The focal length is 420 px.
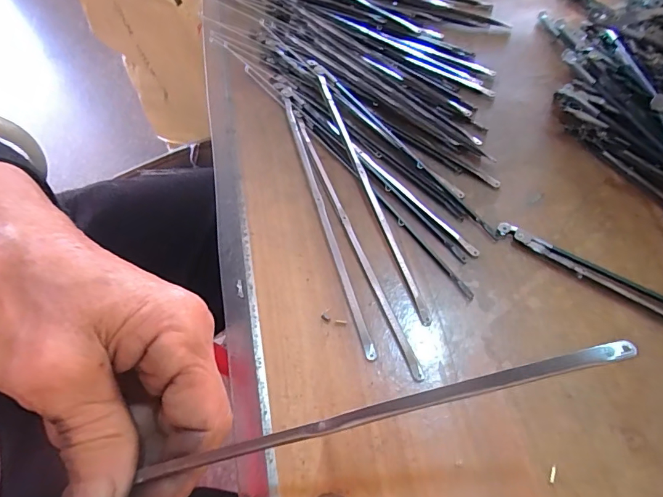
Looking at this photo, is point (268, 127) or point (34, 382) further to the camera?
point (268, 127)

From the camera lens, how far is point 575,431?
0.176 metres

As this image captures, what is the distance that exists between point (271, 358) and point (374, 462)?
0.066 m

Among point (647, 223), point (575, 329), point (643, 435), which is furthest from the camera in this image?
point (647, 223)

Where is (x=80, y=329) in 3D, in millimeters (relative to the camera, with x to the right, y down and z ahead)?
(-86, 27, 148)

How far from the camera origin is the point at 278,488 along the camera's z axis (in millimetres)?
177

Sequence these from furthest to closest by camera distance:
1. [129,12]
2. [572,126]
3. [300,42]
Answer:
[129,12], [300,42], [572,126]

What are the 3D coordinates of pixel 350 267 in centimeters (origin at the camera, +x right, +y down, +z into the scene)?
(1.0, 1.0, 21.9)

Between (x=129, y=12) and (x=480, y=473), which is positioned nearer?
(x=480, y=473)

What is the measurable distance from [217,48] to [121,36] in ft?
2.187

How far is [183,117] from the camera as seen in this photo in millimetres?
1012

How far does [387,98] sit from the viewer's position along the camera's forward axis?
270 mm

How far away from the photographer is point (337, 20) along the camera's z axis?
0.310m

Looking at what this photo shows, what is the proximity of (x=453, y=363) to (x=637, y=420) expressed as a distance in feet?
0.256

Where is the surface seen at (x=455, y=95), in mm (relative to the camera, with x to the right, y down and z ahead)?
(83, -102, 272)

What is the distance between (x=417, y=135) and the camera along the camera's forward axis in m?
0.257

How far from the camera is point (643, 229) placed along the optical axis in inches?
8.48

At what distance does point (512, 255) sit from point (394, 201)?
0.070 metres

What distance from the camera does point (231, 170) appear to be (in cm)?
26.2

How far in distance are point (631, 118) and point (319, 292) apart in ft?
0.654

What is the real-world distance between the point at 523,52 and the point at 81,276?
300 mm

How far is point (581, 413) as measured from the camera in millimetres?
178

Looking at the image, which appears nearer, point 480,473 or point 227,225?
point 480,473
